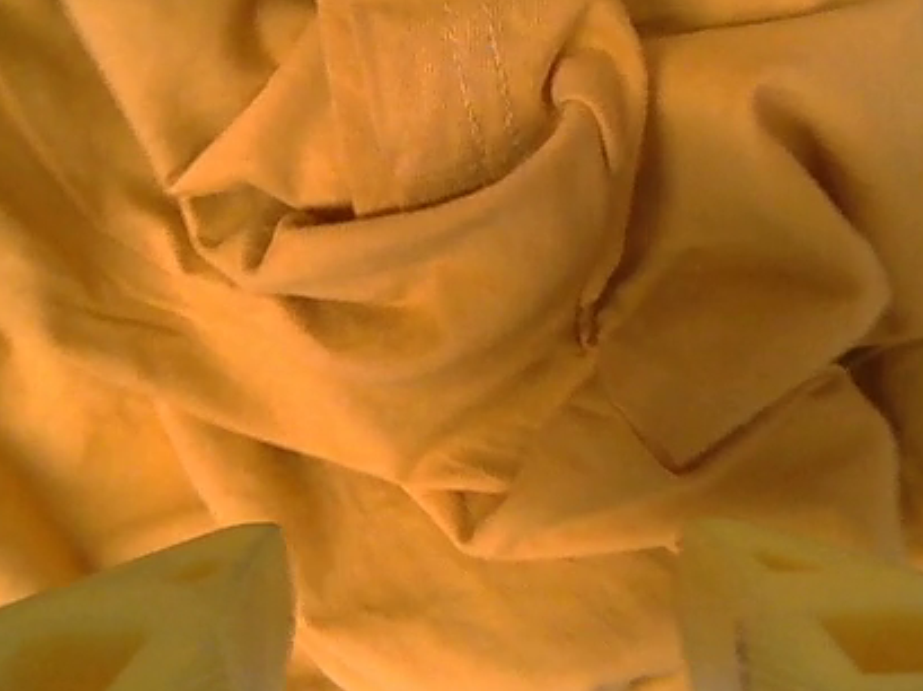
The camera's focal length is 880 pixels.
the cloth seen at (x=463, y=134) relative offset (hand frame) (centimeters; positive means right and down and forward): -0.2, -2.4, 6.9
